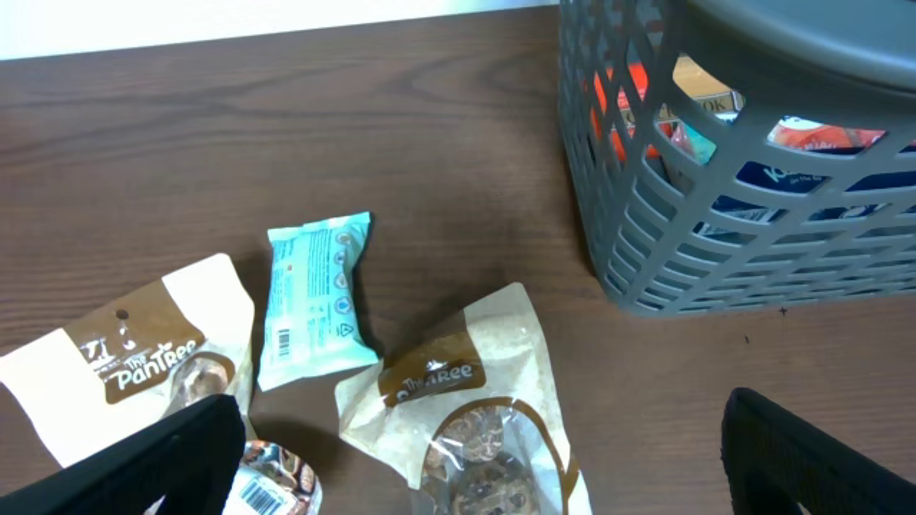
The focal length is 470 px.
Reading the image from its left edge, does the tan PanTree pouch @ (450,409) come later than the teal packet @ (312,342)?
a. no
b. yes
b. yes
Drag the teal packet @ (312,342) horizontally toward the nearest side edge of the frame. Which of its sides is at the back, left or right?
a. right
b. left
a. right
